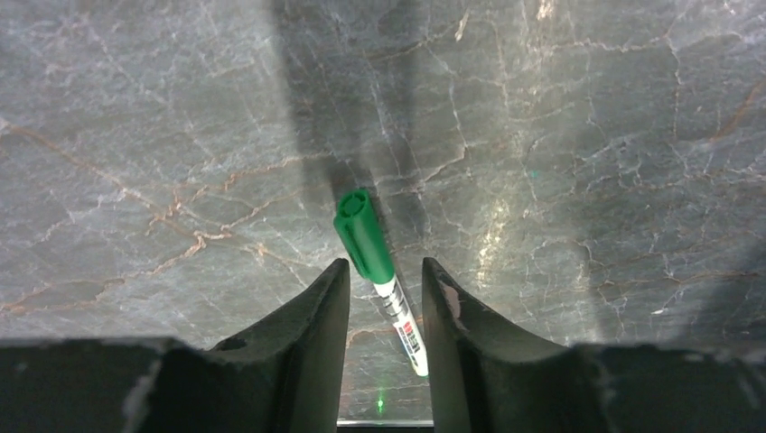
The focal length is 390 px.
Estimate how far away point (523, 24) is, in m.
0.10
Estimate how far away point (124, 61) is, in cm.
10.3
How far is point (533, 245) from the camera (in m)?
0.15
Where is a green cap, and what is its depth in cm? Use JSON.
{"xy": [355, 221], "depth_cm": 12.9}
